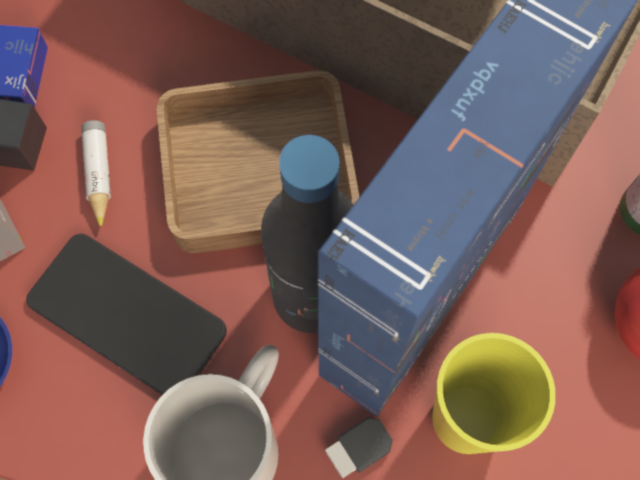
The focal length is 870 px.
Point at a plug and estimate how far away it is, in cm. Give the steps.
Position in the image: (360, 447)
Endpoints: (333, 464), (385, 430)
Span in pixels = √((385 - 333)² + (464 - 430)²) = 62 px
Physical span ≈ 4.3 cm
Depth = focal length × physical span / span in pixels = 870 × 4.3 / 62 = 60.3 cm
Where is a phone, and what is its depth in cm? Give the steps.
Position in the image: (126, 314)
Endpoints: (50, 264), (204, 365)
Span in pixels = √((204 - 50)² + (365 - 264)²) = 184 px
Physical span ≈ 14.0 cm
Depth = focal length × physical span / span in pixels = 870 × 14.0 / 184 = 66.2 cm
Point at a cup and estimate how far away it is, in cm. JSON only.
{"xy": [492, 395], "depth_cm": 61.5}
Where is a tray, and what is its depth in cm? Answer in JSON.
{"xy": [241, 152], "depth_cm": 69.0}
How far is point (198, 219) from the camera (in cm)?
67.0
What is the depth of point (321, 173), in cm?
43.4
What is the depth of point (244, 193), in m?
0.68
